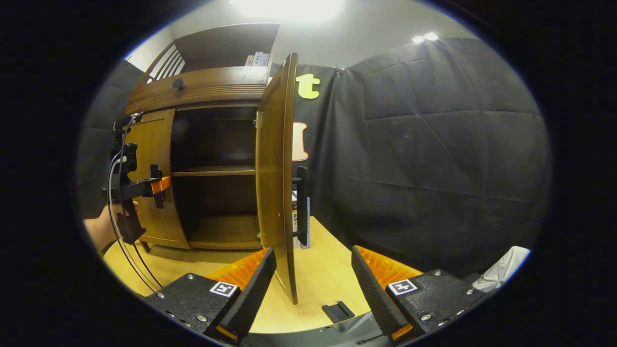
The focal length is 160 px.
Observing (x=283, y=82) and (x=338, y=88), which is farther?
(x=338, y=88)

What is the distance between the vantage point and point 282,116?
18.7 centimetres

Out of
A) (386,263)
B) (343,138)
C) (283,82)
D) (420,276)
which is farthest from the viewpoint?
(343,138)

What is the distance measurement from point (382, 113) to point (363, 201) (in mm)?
532

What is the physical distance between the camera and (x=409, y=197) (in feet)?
1.87

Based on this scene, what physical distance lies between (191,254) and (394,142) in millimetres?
1025

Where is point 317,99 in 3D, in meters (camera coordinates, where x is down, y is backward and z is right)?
(-0.665, -1.134, 0.065)

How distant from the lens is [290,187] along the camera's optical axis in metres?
0.19

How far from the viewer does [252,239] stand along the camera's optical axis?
50.8 cm

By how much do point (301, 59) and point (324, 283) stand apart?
1721 millimetres

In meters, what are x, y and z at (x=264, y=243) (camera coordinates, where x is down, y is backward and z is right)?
(0.249, -0.447, -0.141)

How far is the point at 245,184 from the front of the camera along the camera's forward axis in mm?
754

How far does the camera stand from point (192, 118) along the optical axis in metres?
0.46

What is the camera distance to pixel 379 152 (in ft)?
2.38

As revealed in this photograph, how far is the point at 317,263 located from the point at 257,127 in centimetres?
55.4

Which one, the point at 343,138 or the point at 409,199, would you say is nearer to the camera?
the point at 409,199

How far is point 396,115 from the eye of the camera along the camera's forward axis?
2.071 ft

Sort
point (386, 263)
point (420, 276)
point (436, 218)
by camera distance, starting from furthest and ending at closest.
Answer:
point (436, 218), point (386, 263), point (420, 276)

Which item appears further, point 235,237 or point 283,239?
point 235,237

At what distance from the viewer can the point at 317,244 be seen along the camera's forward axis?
0.63 meters

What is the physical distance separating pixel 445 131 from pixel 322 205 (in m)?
0.92

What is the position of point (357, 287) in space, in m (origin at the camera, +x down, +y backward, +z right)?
(0.391, -0.350, 0.145)

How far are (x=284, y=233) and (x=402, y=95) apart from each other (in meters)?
0.81
